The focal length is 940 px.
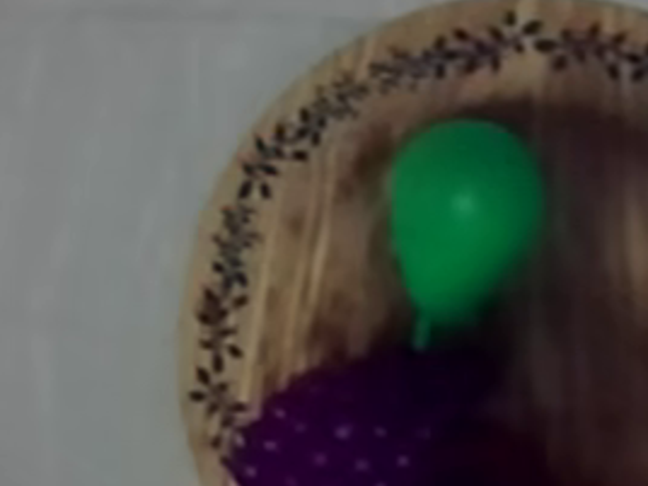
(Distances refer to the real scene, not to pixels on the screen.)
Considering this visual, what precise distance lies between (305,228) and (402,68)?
0.083m

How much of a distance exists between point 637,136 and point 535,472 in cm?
14.5

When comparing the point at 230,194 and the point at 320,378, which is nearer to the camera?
the point at 320,378

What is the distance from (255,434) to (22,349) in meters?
0.169

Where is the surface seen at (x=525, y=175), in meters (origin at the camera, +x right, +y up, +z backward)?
(0.077, 0.026, -0.353)

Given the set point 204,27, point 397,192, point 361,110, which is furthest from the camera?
point 204,27

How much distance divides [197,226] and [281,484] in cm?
13.7

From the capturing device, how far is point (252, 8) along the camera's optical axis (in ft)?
1.468

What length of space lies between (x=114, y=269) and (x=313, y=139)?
0.122 metres

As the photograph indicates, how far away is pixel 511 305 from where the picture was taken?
0.388 metres

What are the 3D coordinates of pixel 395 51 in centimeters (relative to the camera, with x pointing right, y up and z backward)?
(3.0, 8.4, -41.0)

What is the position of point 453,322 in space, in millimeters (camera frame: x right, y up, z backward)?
(53, -33, -381)

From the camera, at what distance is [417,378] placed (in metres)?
0.369

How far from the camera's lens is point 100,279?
464 mm

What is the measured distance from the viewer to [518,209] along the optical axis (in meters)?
0.351

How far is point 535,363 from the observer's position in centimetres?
38.3

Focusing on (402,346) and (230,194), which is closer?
(402,346)

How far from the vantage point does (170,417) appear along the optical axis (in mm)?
444

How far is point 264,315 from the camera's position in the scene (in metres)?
0.425

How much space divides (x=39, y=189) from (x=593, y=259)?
286mm

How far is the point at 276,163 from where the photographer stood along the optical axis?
427mm

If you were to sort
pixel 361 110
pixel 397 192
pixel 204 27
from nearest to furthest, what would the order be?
pixel 397 192, pixel 361 110, pixel 204 27

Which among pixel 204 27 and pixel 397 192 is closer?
pixel 397 192
